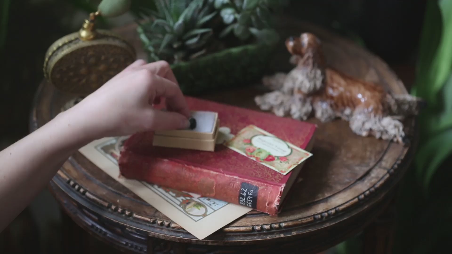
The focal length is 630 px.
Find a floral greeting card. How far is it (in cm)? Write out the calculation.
Pixel: (267, 149)
Endpoints: (232, 138), (302, 161)
Apparent span = √((302 − 232)² + (161 − 138)²) = 74 px
Real span ≈ 8.3 cm
Distance from the camera = focal length × real span / apparent span = 630 × 8.3 / 74 = 70.7 cm
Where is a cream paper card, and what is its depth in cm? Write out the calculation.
Pixel: (167, 198)
Endpoints: (81, 148), (225, 225)
Apparent span = √((225 − 81)² + (225 − 148)²) = 163 px
Real span ≈ 17.4 cm
Distance from the camera = focal length × real span / apparent span = 630 × 17.4 / 163 = 67.3 cm
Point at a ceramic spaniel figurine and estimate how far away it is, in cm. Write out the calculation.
Pixel: (335, 95)
Endpoints: (265, 76), (416, 114)
Apparent span = √((416 − 265)² + (114 − 76)²) = 156 px
Real span ≈ 19.5 cm
Distance from the camera = focal length × real span / apparent span = 630 × 19.5 / 156 = 78.8 cm
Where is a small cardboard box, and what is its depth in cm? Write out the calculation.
Pixel: (192, 136)
Endpoints: (153, 144), (218, 126)
Apparent span = √((218 − 153)² + (144 − 126)²) = 67 px
Real span ≈ 7.5 cm
Distance from the camera = focal length × real span / apparent span = 630 × 7.5 / 67 = 70.5 cm
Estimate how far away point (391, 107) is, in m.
0.769
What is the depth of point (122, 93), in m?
0.639
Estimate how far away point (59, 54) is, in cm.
73.1
